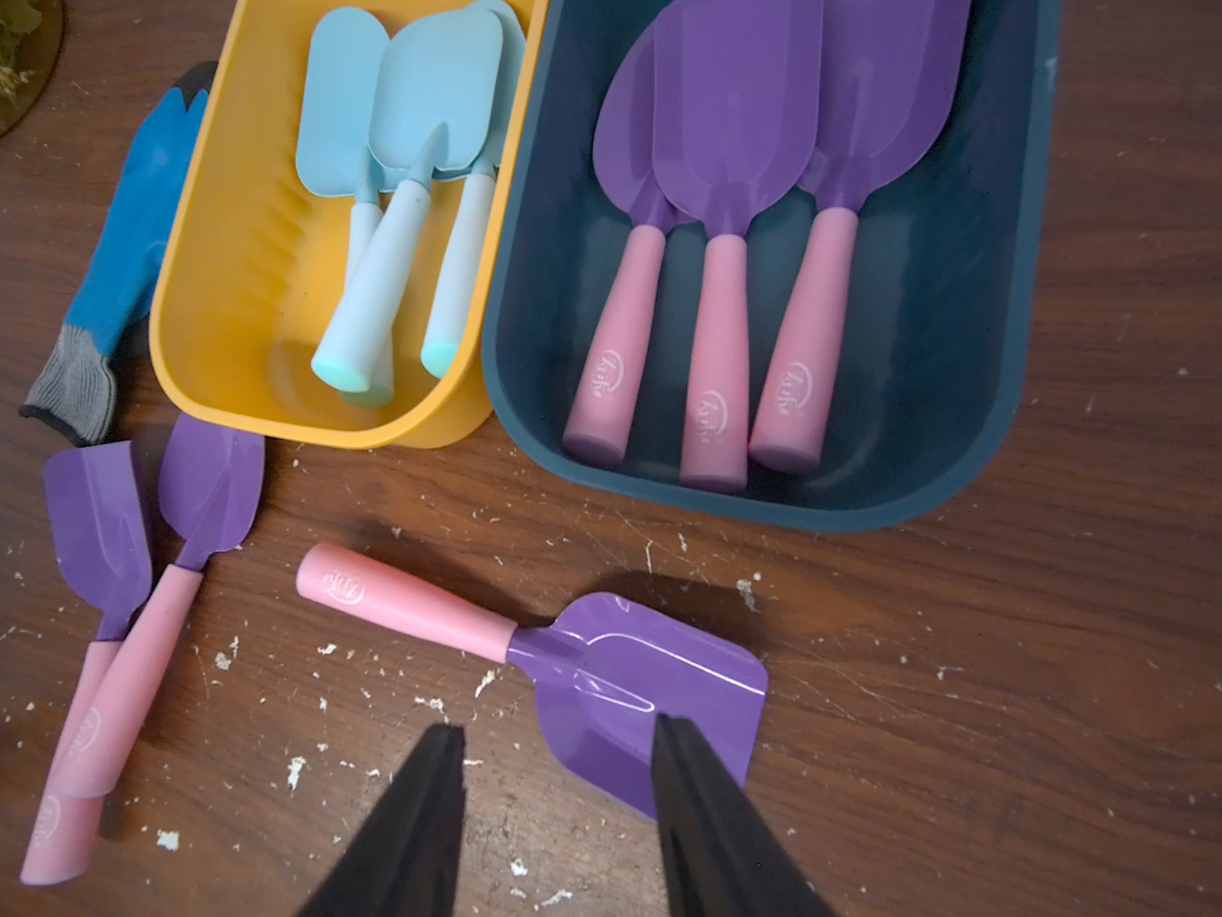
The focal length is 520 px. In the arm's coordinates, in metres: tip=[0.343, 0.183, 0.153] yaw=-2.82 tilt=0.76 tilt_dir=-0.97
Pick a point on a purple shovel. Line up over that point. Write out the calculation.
Purple shovel: pixel (650, 681)
Spot straight below the gripper: (621, 675)
Error right in the image: about 0.012 m
Error up in the image: about -0.002 m
Image right, in the arm's axes = (cos(yaw), sin(yaw)) = (cos(-2.82), sin(-2.82)) = (-0.949, -0.316)
Image up, in the arm's axes = (-sin(yaw), cos(yaw)) = (0.316, -0.949)
Move = error right * image right + error up * image up = 0.012 * (-0.949, -0.316) + (-0.002) * (0.316, -0.949) = (-0.012, -0.002) m
Target = tip + move = (0.343, 0.183) + (-0.012, -0.002) = (0.331, 0.181) m
Distance to move = sqrt((-0.012)^2 + (-0.002)^2) = 0.012 m
Lined up before the move (within 0.02 m)? 0.012 < 0.02, so yes
